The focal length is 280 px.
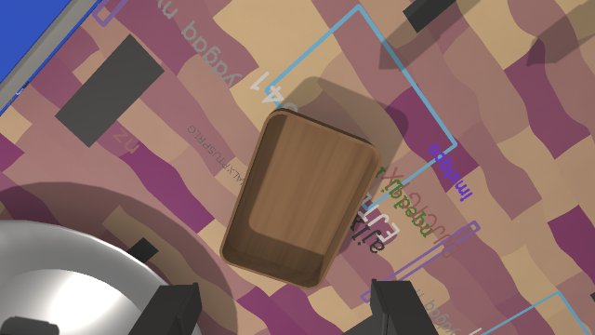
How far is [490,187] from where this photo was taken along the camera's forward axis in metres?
0.210

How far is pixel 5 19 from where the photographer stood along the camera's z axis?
0.159 m

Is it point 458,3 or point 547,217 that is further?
point 547,217

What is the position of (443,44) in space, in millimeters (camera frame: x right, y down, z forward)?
(95, -80, 181)

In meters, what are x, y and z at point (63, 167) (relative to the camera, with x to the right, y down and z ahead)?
(-0.172, 0.000, 0.205)

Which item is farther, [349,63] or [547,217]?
[547,217]

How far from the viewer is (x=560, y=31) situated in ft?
0.586

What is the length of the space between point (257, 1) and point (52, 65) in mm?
142

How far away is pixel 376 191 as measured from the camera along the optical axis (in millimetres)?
210

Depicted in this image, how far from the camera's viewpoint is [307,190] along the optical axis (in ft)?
0.679

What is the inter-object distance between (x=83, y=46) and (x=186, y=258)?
6.53 inches

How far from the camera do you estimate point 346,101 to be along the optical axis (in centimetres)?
19.1

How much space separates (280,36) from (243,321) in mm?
232

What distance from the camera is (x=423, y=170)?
0.675 ft

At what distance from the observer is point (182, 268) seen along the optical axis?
0.230m

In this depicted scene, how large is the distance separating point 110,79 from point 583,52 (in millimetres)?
312

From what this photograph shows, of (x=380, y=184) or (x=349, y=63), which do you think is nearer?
(x=349, y=63)

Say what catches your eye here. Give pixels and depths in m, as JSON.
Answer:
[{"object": "tray", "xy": [298, 199], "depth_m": 0.209}]
